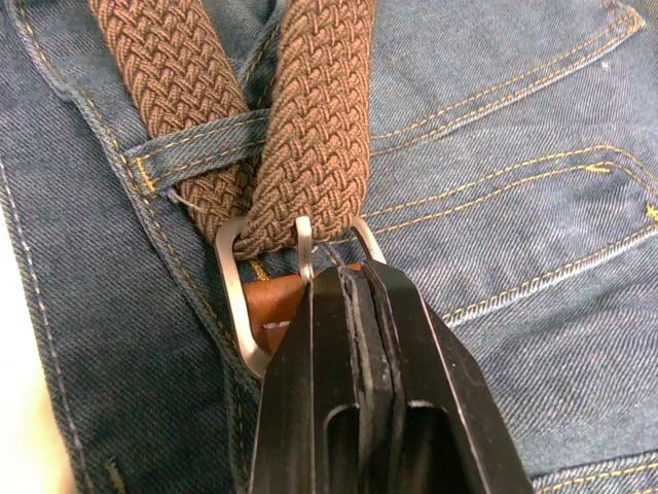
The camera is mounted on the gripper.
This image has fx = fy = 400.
(1) Estimate the distance between the camera and the surface at column 355, row 255. (in m) Tell me briefly.
Solution: 0.112 m.
(2) the surface at column 196, row 276 further than 0.2 m from cam
Write 1 for yes and 0 for no.
Solution: 0
(3) What is the distance between the camera and the buckle located at column 235, row 298? (in m) Tell me briefly.
Solution: 0.091 m, roughly.
(4) Which is at a greater distance from the camera, the surface at column 223, row 37 or the surface at column 115, row 295? Answer in a sentence.
Solution: I'd go with the surface at column 223, row 37.
(5) The surface at column 601, row 16 and the surface at column 98, row 145: which of them is farther from the lens? Answer in a sentence.
Solution: The more distant is the surface at column 601, row 16.
